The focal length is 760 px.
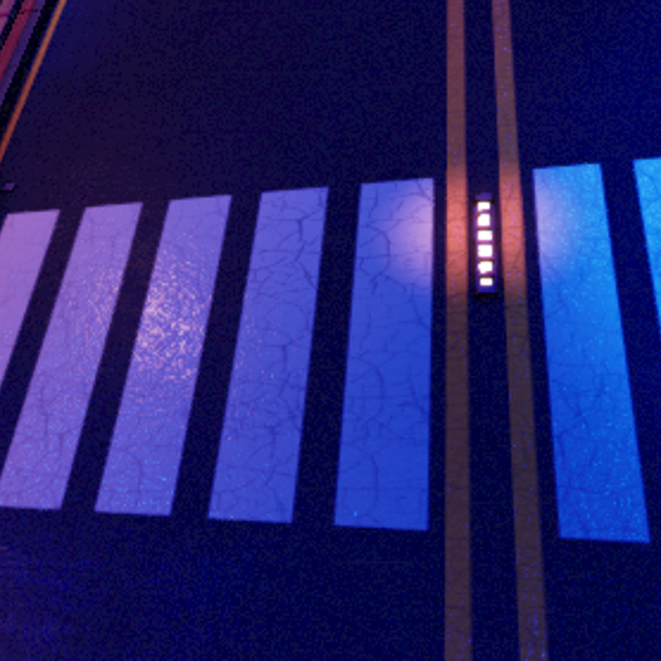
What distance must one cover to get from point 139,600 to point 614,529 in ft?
11.7

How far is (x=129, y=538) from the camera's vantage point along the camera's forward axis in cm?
608

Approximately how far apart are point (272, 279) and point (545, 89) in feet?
11.5

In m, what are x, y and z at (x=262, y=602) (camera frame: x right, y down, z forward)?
(-0.53, 2.10, 5.66)

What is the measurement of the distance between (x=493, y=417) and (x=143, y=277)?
12.3 feet

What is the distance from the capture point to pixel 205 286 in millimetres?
7695

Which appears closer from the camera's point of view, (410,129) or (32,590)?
(32,590)

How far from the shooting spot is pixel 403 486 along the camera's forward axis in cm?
617

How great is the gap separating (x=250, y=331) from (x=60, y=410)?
6.51ft

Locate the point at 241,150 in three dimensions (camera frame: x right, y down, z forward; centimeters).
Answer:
(-109, -199, 886)

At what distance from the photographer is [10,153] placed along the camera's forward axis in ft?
31.1

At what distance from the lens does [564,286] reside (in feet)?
23.6

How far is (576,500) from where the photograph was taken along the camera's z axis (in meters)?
5.99

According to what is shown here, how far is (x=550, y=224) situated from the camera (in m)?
7.64

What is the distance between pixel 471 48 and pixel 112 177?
4.24 meters

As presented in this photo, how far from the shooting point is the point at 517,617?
216 inches

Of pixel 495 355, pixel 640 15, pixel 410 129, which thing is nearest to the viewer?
pixel 495 355

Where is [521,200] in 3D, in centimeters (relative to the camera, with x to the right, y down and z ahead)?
(168, -115, 786)

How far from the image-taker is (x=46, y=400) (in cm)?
704

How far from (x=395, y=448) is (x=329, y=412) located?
2.15 ft

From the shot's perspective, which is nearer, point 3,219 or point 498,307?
point 498,307

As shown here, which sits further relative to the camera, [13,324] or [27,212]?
[27,212]

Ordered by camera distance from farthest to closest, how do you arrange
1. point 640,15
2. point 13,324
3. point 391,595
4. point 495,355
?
point 640,15, point 13,324, point 495,355, point 391,595
